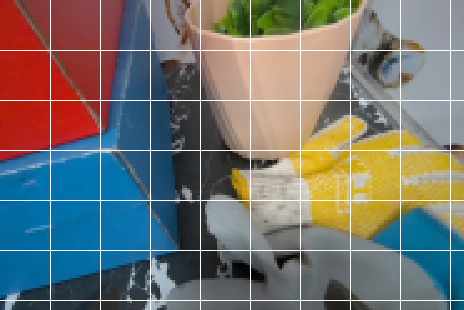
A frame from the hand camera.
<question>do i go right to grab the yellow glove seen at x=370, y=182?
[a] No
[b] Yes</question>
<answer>b</answer>
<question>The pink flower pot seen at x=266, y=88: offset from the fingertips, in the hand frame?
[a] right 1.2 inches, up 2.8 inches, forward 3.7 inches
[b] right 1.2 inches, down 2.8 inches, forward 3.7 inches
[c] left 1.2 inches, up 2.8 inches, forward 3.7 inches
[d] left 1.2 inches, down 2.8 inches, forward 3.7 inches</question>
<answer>a</answer>
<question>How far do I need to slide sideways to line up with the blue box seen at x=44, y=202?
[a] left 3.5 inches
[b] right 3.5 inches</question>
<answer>a</answer>
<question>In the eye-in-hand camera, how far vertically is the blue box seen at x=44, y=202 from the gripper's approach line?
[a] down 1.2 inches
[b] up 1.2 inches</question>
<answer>b</answer>
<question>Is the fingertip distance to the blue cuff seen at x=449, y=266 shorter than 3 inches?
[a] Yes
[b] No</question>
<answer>b</answer>
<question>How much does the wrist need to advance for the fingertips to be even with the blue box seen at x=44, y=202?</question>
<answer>0.9 inches.</answer>
